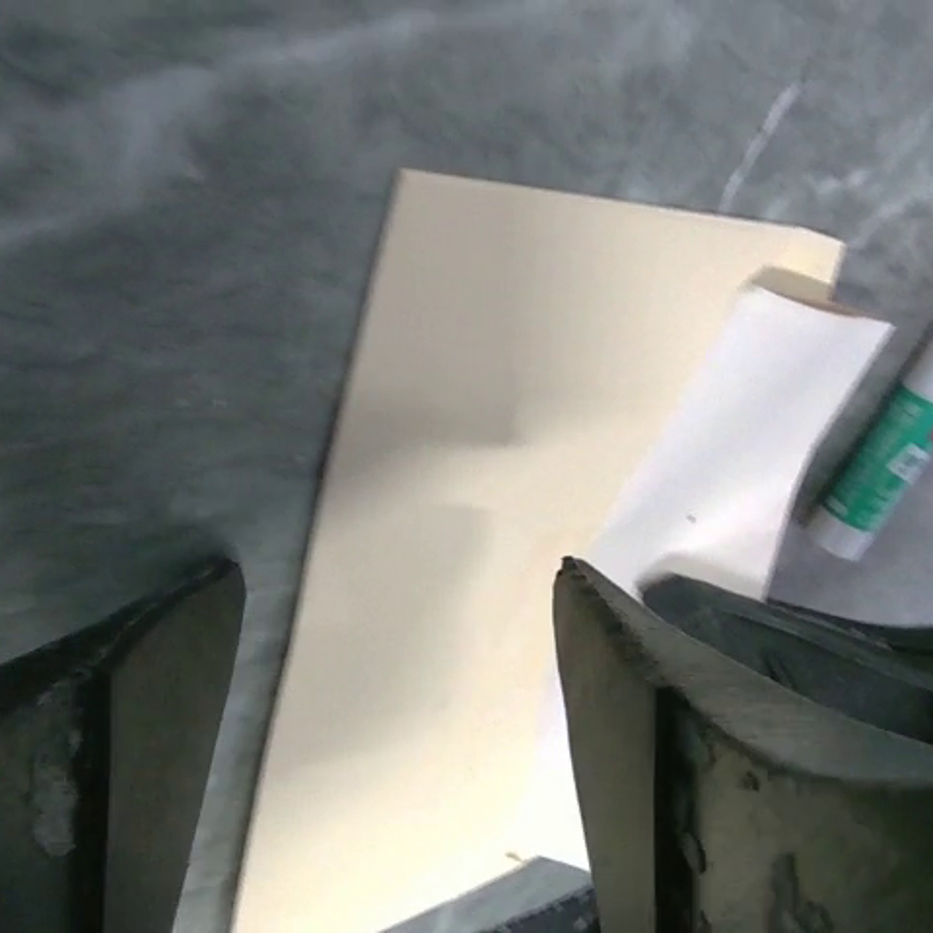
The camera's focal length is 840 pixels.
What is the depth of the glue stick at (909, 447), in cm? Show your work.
Physical size ≈ 2.0 cm
Endpoints: (876, 424), (928, 461)
Apparent size = √((928 - 876)² + (461 - 424)²) = 64 px
Depth = focal length · physical size / apparent size = 840 · 2.0 / 64 = 26.2 cm
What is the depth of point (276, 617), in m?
0.166
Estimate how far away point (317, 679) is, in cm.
18.5
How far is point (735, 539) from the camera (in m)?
0.237
